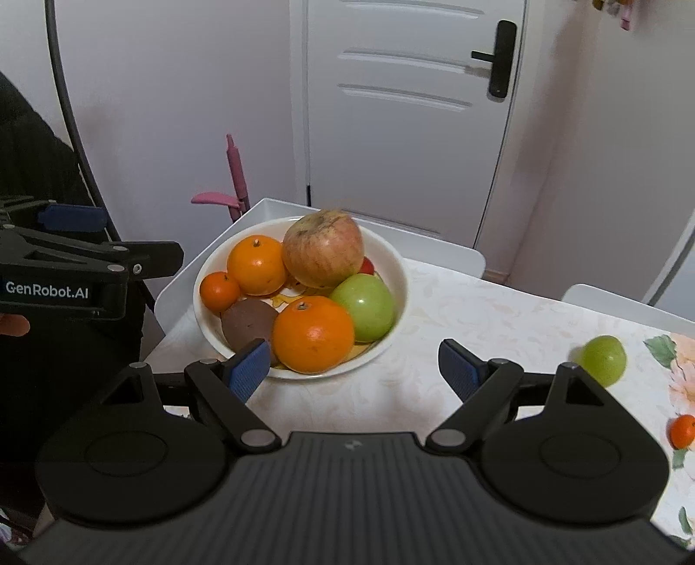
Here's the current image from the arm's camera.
How much larger is the depth of the surface at (x=435, y=207) than that of the surface at (x=411, y=395), in cm? Roughly is fine. Reply in plain English.
About 101 centimeters further away.
Compute the depth of the surface at (x=383, y=181) in camera coordinates. Report lengths in cm. Roughly is fine. Reply in plain English.
Somewhere near 126 centimeters.
In the actual world, the surface at (x=435, y=406) is how far from the surface at (x=412, y=210), in cm? Roughly is fine. Reply in plain English.
Straight line: 113 centimeters.
